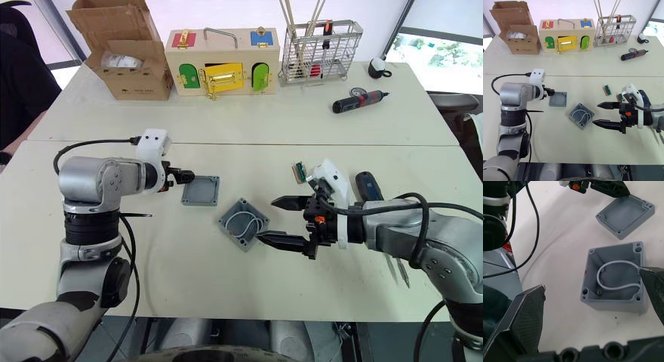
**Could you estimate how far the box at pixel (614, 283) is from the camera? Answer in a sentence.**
The camera sees the box at pixel (614, 283) at a depth of 20.6 centimeters.

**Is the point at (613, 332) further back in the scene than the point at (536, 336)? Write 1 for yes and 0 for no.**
1

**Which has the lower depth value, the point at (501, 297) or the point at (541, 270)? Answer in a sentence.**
Between the point at (501, 297) and the point at (541, 270), the lens is nearest to the point at (541, 270).

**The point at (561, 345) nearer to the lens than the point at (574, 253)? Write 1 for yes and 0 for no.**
1

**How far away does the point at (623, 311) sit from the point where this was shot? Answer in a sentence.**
The point at (623, 311) is at a depth of 18.4 centimeters.

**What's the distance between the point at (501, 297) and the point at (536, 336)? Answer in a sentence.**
A straight line from the point at (501, 297) to the point at (536, 336) would be 77.1 centimeters long.

